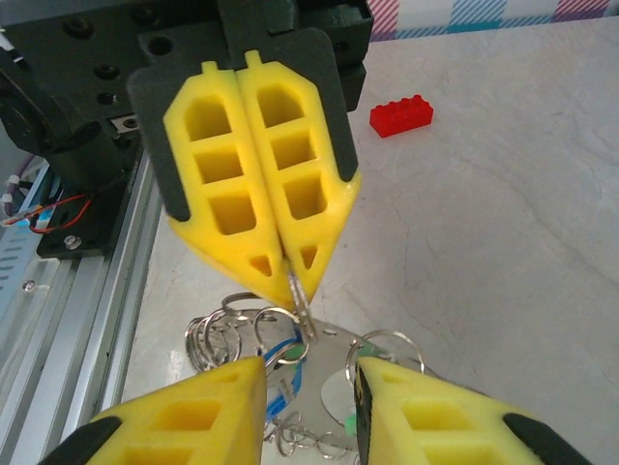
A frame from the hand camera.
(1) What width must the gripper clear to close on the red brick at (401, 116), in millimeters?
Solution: 35 millimetres or so.
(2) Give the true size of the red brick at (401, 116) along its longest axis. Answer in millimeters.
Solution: It's about 70 millimetres long.
